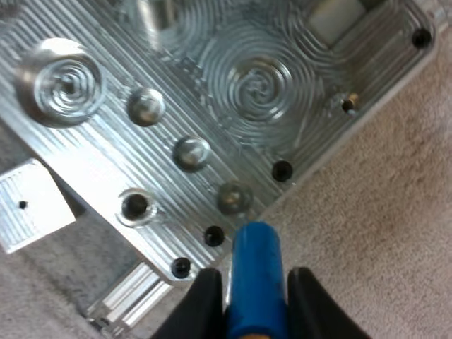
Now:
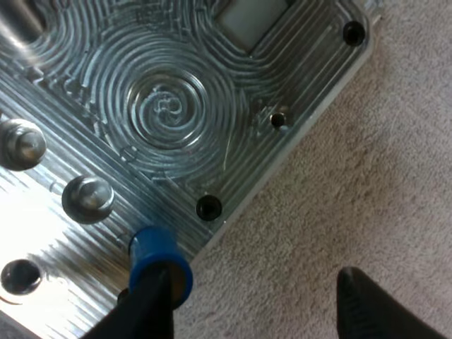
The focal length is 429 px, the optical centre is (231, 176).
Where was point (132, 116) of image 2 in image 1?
[230, 92]
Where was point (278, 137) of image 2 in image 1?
[346, 119]
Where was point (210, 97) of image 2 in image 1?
[294, 82]
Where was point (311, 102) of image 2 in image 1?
[377, 93]
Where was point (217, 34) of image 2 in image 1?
[305, 32]
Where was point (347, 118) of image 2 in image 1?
[409, 111]
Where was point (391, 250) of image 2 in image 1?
[436, 233]
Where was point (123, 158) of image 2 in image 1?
[220, 125]
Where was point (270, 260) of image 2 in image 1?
[325, 228]
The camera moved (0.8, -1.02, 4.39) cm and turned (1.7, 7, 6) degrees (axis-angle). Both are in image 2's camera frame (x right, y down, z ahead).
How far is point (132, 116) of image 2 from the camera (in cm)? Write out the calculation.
Match in image 1: (230, 92)
Lens distortion: small
Without the rotation = (230, 92) rotated by (-1.7, -7, -6) degrees = (169, 108)
Shift in x = 169 - 132 = 37 px
Pixels from centre = 169 - 231 = -62 px
Depth = (focal length × move right - pixels from centre × move ahead) / shift = (429 × 0.8 - (-62) × 4.39) / 37 = (343.2 - (-272.18)) / 37 = 615.38 / 37 = 16.6 cm
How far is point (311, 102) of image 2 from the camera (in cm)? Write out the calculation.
Match in image 1: (377, 93)
Lens distortion: small
Without the rotation = (377, 93) rotated by (-1.7, -7, -6) degrees = (312, 97)
Shift in y = 97 - 102 = -5 px, too small to triangulate
Depth ≈ 18.1 cm
